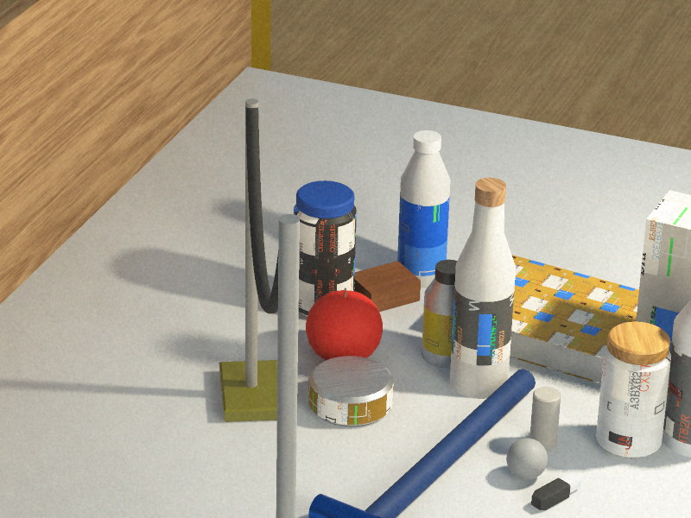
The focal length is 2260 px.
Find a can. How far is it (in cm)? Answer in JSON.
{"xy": [351, 391], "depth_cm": 224.9}
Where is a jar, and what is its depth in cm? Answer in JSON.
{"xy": [325, 240], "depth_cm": 238.0}
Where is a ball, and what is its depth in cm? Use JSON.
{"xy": [527, 458], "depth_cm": 216.1}
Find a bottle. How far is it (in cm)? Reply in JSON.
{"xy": [424, 208], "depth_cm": 244.9}
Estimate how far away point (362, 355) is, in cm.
233.0
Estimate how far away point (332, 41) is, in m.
4.887
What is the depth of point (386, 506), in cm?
210.1
